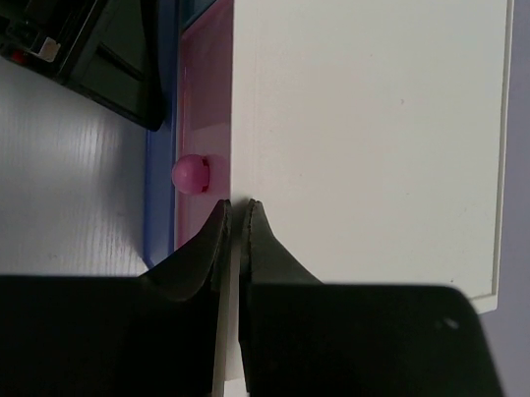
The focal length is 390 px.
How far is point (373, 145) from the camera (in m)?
0.193
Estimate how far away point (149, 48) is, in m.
0.204
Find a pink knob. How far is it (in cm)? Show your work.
Location: (190, 173)
Edges: (190, 154), (190, 194)
Size in the image = 194 - 154 = 40 px
True size ≈ 1.8 cm
Distance = focal length · true size / size in the image = 390 · 1.8 / 40 = 17.6 cm
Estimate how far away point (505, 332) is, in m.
0.398
